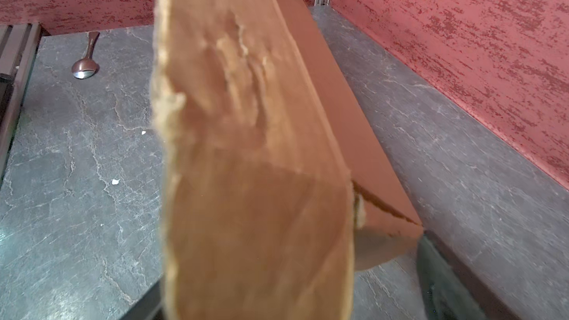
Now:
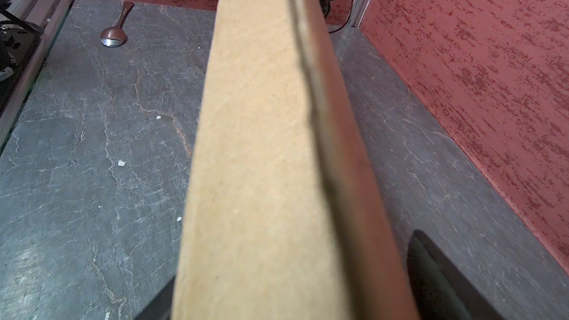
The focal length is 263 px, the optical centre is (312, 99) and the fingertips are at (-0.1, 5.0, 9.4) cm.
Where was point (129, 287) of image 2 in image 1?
[144, 288]
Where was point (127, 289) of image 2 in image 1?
[142, 290]
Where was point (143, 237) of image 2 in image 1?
[149, 242]
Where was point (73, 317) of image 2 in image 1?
out of view
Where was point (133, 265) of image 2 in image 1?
[143, 268]
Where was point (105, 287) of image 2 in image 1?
[120, 293]
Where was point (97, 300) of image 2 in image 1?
[115, 305]
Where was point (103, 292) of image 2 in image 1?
[120, 297]
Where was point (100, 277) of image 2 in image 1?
[114, 285]
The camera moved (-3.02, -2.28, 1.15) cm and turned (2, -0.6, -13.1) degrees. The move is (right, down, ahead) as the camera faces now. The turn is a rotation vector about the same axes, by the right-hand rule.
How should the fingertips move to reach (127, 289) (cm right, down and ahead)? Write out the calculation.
In image 1: (142, 290)
Lens distortion: small
Corrected for the turn = (142, 290) rotated by (-2, 0.6, 13.1) degrees = (102, 258)
Parallax in y = 258 − 289 = -31 px
Pixels from centre = 258 − 99 = 159 px
Depth = (focal length × move down − pixels from centre × move ahead) ÷ parallax = (263 × (-2.28) − 159 × 1.15) ÷ (-31) = (-599.64 − 182.85) ÷ (-31) = -782.49 ÷ (-31) = 25.2 cm
Right of the camera ≈ -17.8 cm
Down from the camera ≈ 17.2 cm
Offset = (right, down, depth) − fingertips = (-17.8, 17.2, 25.2) − (-0.1, 5.0, 9.4) = (-17.7, 12.2, 15.8) cm
Would the fingertips close on that exact spot? no
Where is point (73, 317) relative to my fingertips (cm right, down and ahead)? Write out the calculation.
In image 1: out of view, so can't triangulate
Depth ≈ 22.1 cm
Right of the camera ≈ -20.2 cm
Down from the camera ≈ 17.3 cm
Offset = (right, down, depth) − fingertips = (-20.2, 17.3, 22.1) − (-0.1, 5.0, 9.4) = (-20.1, 12.3, 12.7) cm
Would the fingertips close on that exact spot? no
